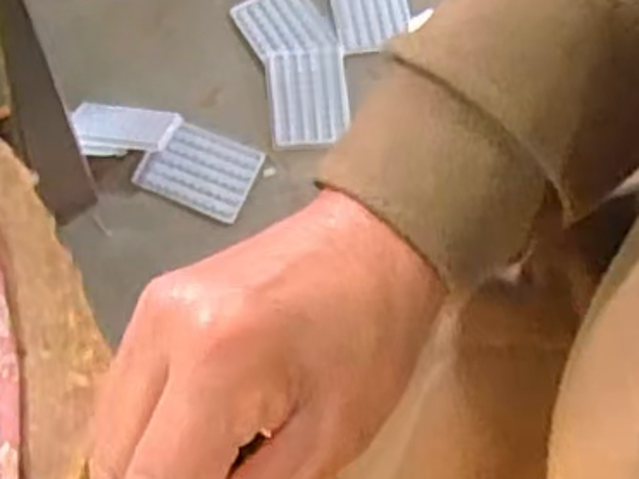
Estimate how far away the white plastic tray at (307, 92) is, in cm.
119.2
